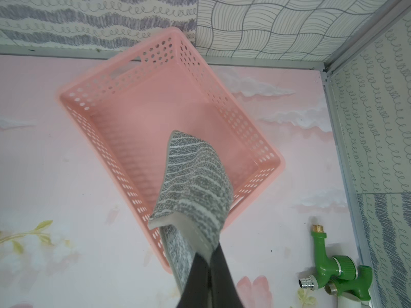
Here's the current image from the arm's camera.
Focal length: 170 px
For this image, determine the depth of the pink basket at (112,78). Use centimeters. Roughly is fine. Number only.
35
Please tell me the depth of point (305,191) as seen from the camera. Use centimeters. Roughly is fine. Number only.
39
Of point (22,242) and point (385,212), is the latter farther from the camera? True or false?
True
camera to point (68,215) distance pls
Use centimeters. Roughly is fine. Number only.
33
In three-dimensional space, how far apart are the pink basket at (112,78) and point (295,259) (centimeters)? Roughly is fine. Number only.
51
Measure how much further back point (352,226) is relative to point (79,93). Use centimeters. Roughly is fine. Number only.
7
